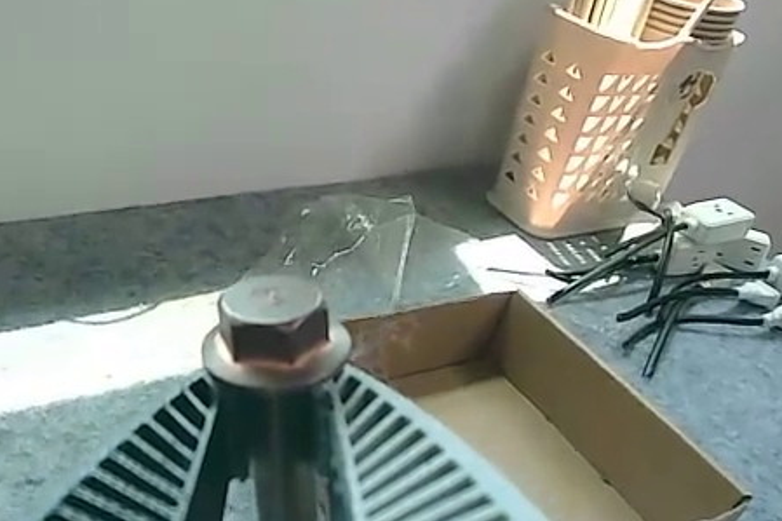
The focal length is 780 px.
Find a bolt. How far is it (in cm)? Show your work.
Pixel: (274, 321)
Endpoints: (220, 321), (328, 321)
Size in the image = 328 - 220 = 108 px
Actual size: about 1.5 cm
Distance = focal length * actual size / size in the image = 780 * 1.5 / 108 = 10.8 cm
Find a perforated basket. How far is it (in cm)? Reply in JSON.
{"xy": [612, 103], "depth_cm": 57.8}
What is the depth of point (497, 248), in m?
0.581
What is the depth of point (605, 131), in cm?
59.3
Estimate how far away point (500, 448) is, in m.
0.397
